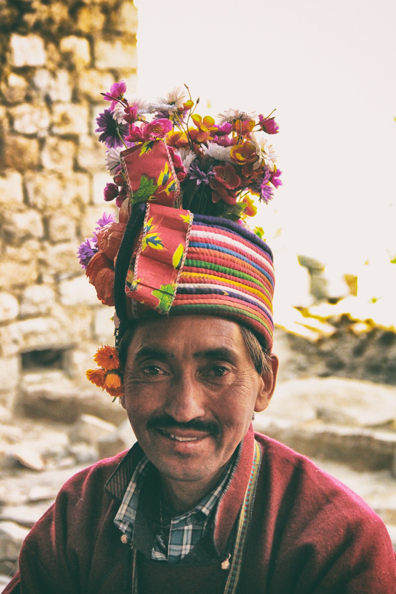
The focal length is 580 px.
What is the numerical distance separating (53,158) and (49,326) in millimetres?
1421

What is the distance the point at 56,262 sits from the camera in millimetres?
4910

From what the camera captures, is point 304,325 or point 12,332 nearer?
point 12,332

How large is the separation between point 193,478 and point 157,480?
0.97 ft

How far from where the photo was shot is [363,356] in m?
5.56

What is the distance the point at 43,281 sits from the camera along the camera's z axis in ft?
16.0

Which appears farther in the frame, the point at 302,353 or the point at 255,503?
the point at 302,353

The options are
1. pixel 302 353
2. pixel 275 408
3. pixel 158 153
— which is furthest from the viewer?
pixel 302 353

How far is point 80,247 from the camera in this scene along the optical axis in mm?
1766

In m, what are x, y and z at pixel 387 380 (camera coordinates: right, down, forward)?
(1.74, 0.77, 5.30)

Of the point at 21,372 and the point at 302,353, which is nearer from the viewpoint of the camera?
the point at 21,372

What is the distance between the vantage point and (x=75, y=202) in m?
4.95

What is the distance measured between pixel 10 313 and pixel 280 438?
238cm

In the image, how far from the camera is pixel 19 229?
4707mm

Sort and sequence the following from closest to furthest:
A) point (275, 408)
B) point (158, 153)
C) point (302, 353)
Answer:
point (158, 153), point (275, 408), point (302, 353)

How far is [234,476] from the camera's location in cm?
165

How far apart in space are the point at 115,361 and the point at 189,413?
33cm

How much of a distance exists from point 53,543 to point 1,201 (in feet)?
11.2

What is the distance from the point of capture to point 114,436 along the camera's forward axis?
4.08 m

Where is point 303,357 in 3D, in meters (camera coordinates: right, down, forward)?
(1.06, 0.60, 5.77)

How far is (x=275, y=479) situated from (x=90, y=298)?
3639 millimetres

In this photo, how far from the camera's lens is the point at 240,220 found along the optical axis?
1.71m

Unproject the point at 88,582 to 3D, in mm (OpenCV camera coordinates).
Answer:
(-327, 849, 1715)
